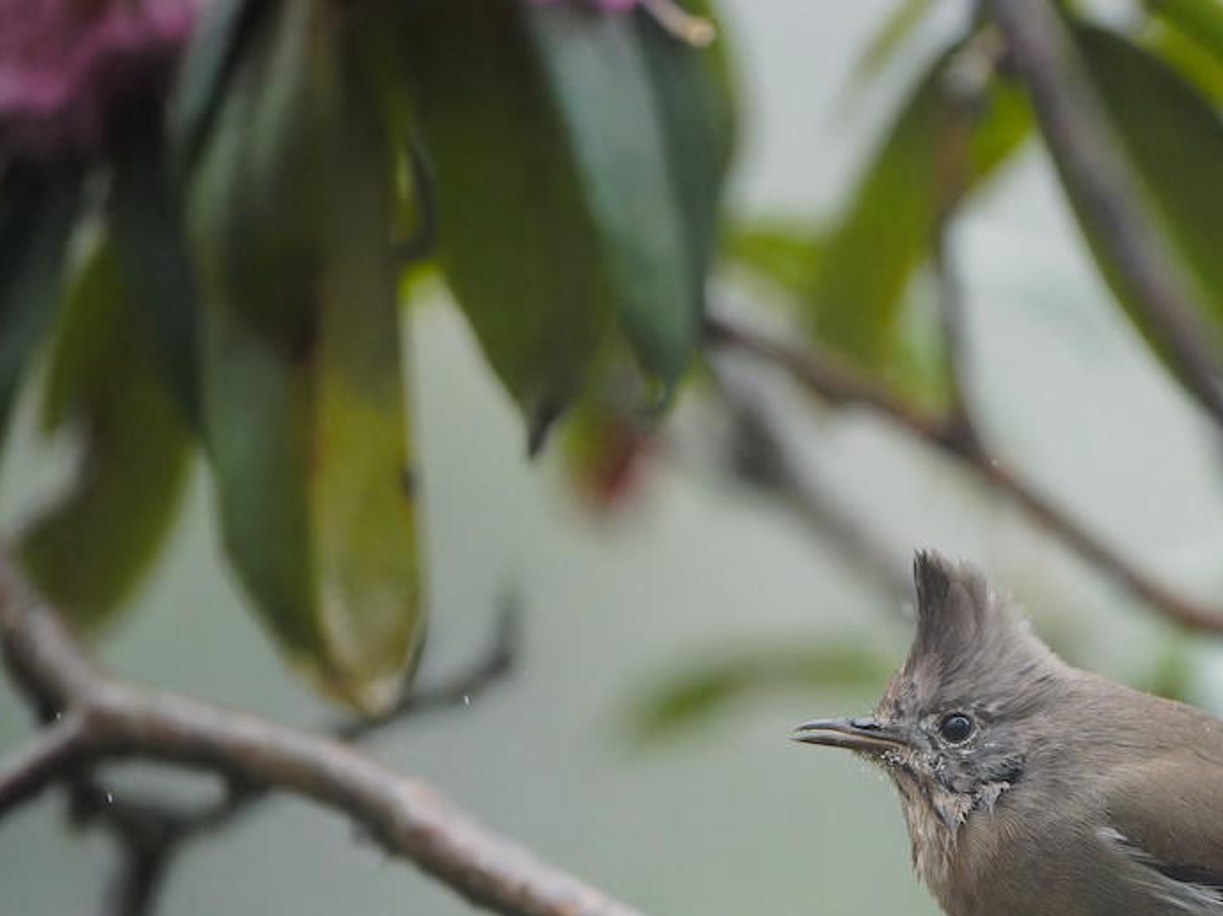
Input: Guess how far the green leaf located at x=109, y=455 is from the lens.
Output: I'd say 49.5 cm.
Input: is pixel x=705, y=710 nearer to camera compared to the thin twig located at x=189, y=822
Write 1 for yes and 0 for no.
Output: 0
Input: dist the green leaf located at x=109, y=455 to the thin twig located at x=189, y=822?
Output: Straight line: 9.3 cm.
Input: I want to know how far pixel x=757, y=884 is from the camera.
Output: Maybe 45.0 cm.
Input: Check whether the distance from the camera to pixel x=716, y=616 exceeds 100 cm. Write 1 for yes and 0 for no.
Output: 0
